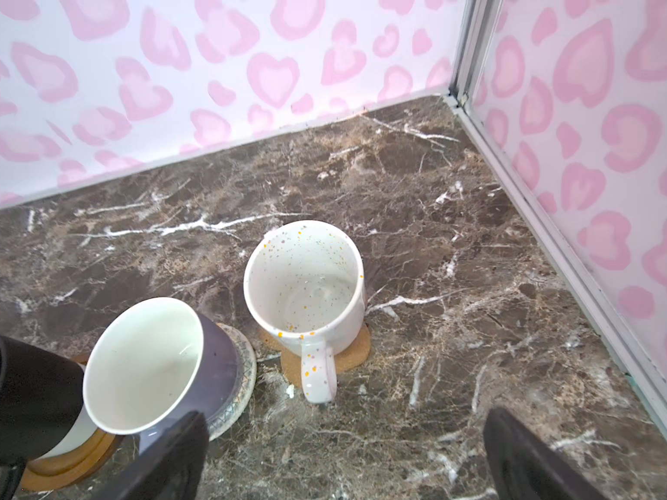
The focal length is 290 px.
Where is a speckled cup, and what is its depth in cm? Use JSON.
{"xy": [304, 254], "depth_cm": 26.7}
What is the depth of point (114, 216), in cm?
40.1
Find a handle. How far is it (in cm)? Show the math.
Location: (319, 382)
Opposite edges: (301, 374), (335, 371)
Size in the image = √((335 - 301)² + (374 - 371)²) = 34 px
True size ≈ 2.3 cm
Distance from the camera = focal length · true size / size in the image = 290 · 2.3 / 34 = 19.6 cm
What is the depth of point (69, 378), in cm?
24.4
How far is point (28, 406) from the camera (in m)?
0.207
